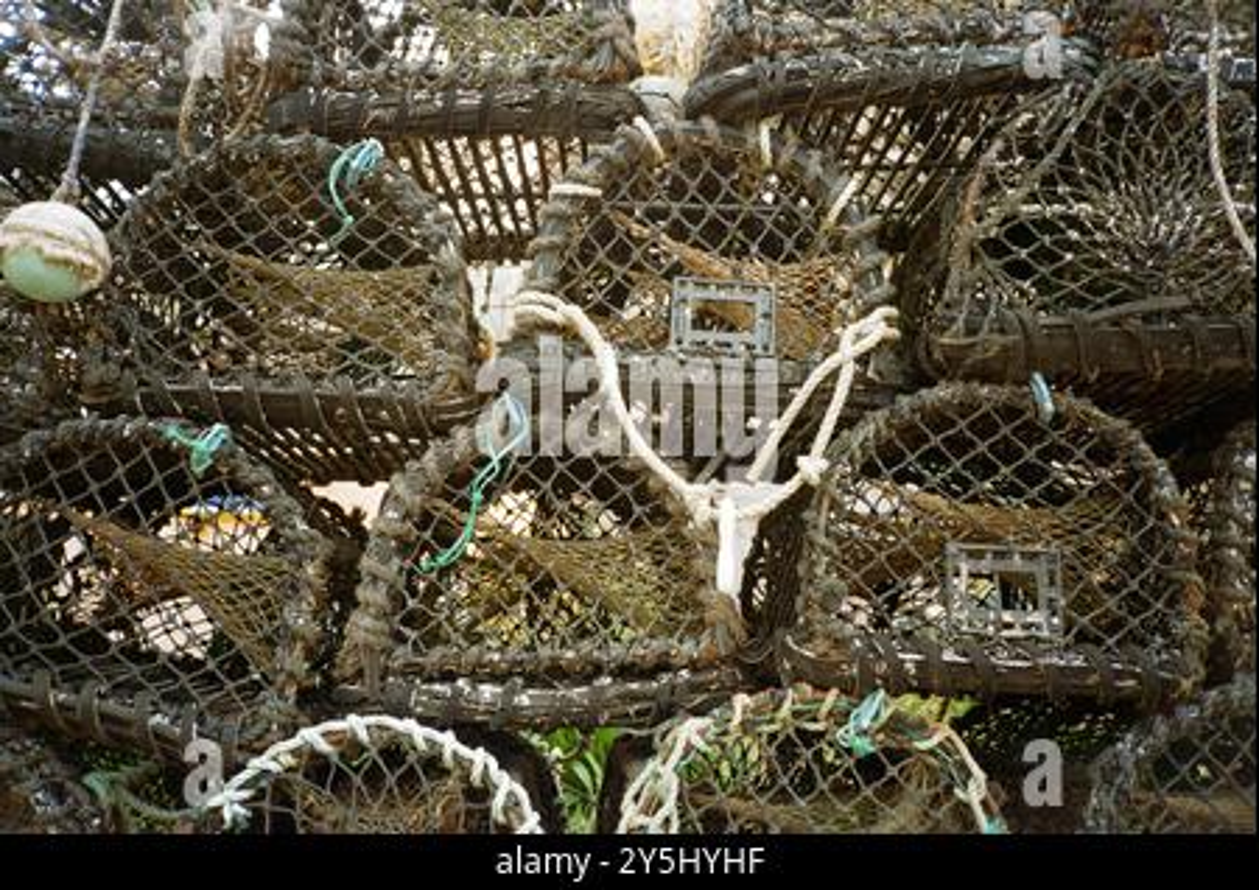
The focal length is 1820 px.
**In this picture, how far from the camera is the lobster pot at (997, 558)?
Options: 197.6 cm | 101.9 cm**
197.6 cm

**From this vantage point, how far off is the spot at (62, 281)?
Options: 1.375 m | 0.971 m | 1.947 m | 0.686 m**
1.947 m

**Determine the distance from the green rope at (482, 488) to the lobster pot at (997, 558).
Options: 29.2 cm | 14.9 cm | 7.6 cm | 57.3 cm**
57.3 cm

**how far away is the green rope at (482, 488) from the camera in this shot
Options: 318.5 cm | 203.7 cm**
203.7 cm

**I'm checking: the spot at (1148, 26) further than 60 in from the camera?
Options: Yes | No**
Yes

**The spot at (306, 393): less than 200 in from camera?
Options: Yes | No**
Yes

